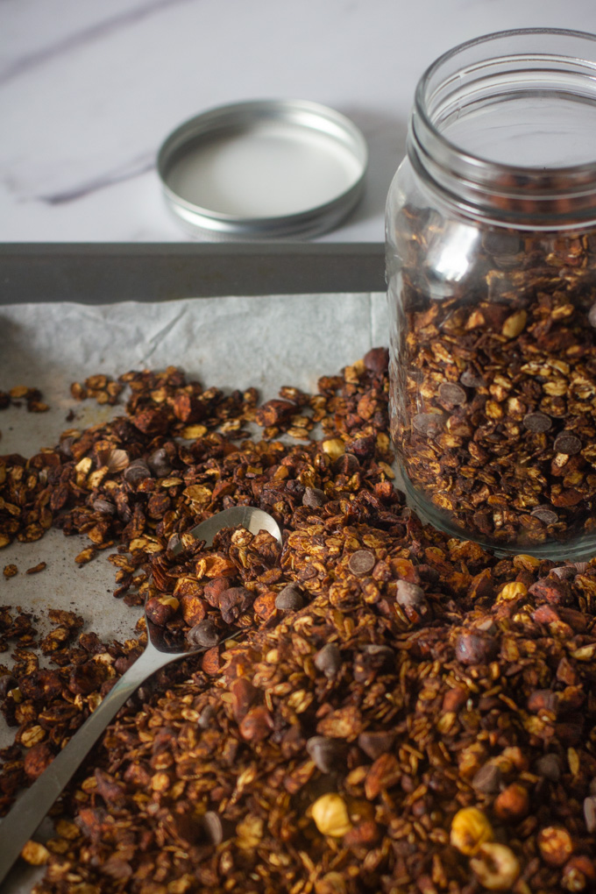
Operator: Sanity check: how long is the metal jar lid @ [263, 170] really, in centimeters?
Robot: 8.8 cm.
